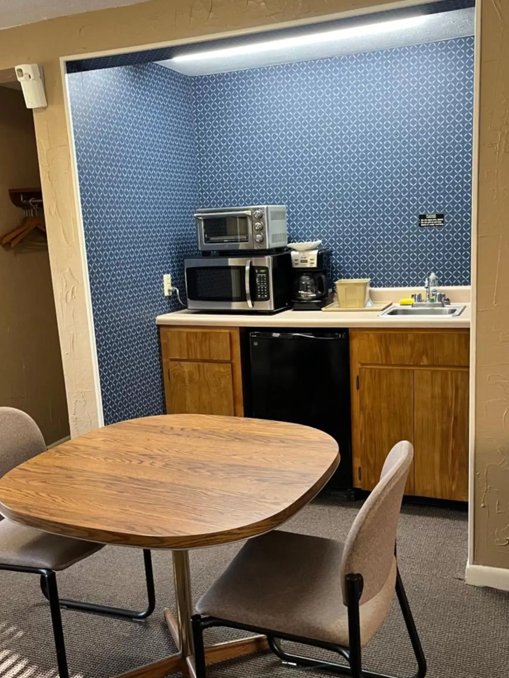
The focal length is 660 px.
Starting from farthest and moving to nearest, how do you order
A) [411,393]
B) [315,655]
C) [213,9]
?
1. [411,393]
2. [213,9]
3. [315,655]

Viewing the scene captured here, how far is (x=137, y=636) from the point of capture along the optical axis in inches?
90.6

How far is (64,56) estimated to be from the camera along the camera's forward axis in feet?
9.48

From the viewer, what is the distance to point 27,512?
166cm

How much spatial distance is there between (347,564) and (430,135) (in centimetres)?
271

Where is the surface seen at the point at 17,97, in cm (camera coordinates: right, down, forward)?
(-143, -146, 402)

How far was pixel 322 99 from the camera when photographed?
12.2 ft

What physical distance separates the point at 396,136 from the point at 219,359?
1.55 meters

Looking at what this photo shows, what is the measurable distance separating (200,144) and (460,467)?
2465 mm

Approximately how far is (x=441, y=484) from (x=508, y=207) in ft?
4.66

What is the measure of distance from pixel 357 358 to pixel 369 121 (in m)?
1.39

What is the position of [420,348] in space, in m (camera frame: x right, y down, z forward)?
(0.77, 0.04, 3.02)

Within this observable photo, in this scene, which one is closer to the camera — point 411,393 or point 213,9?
point 213,9

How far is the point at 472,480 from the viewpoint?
2464mm

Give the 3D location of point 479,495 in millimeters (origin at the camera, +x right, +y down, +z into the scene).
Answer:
(850, 592, 2461)

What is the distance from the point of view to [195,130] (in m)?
4.09

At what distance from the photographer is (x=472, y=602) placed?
240 cm

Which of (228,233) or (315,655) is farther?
(228,233)

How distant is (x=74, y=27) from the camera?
112 inches

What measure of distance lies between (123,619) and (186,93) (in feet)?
9.76

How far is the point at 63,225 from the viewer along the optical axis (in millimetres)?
3073

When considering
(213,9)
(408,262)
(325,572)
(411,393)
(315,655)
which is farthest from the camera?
(408,262)

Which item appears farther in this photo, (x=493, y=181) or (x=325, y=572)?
(x=493, y=181)
